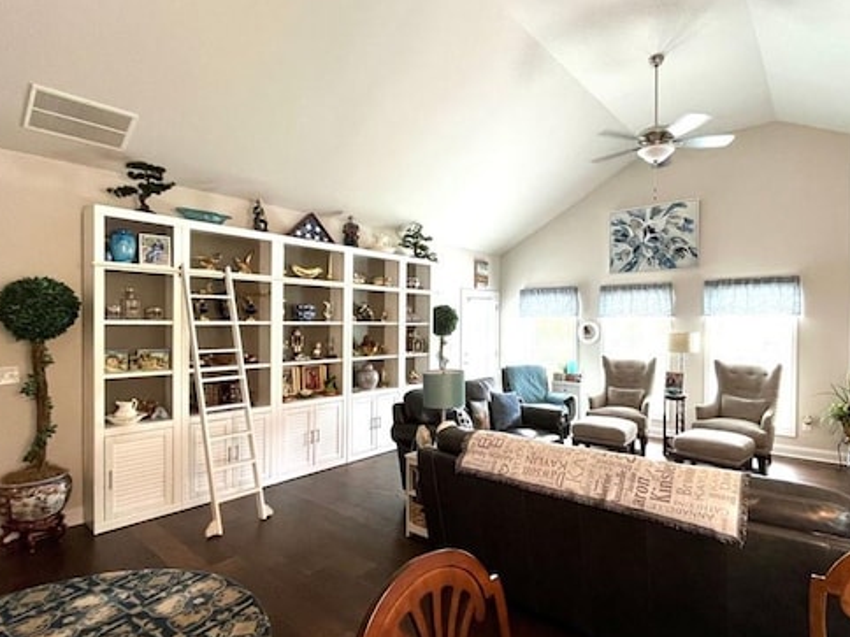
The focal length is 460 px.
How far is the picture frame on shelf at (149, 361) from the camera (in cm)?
365.3
